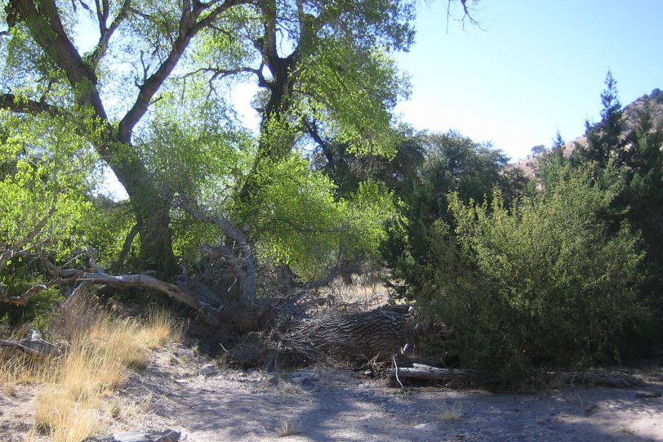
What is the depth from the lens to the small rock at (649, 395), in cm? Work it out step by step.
Opposite edges: (635, 395), (661, 395)
Physical span across the line of sight ≈ 28.5 cm
Span in the image = 661 - 635 = 26 px
Focal length ≈ 650 px
Depth = focal length * physical span / span in the image = 650 * 28.5 / 26 = 712.5 cm
